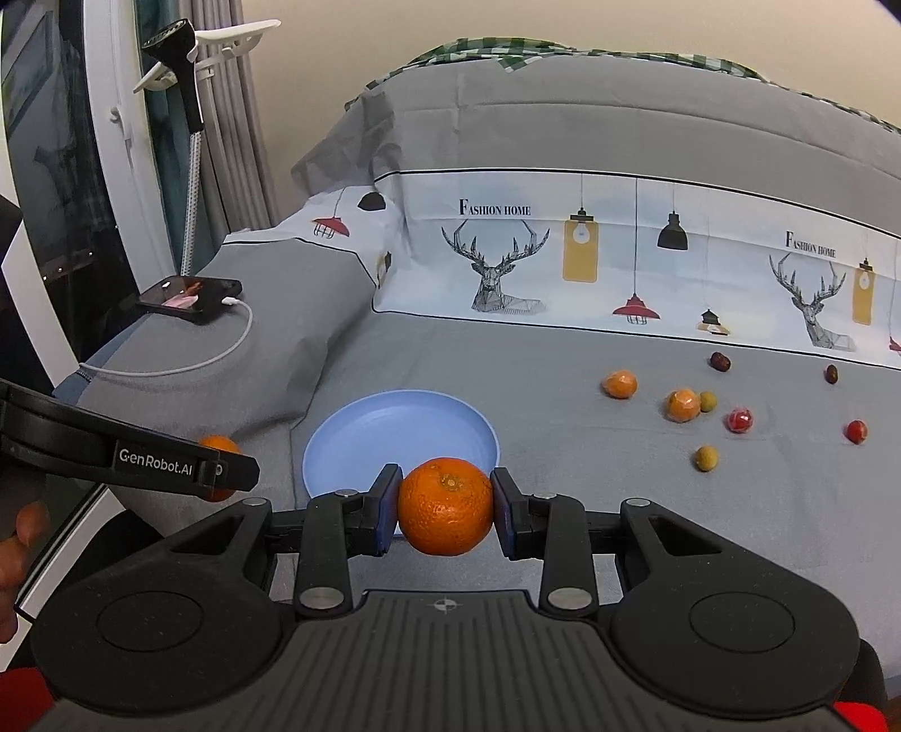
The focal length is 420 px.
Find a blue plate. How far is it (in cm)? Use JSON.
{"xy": [408, 428], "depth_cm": 46.4}
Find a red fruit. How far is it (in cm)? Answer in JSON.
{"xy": [739, 420], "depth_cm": 40.5}
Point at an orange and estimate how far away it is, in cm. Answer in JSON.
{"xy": [445, 504], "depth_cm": 11.6}
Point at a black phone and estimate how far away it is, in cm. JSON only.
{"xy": [189, 298], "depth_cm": 42.0}
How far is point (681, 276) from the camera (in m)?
0.635
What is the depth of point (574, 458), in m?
0.420
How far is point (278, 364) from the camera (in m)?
0.435
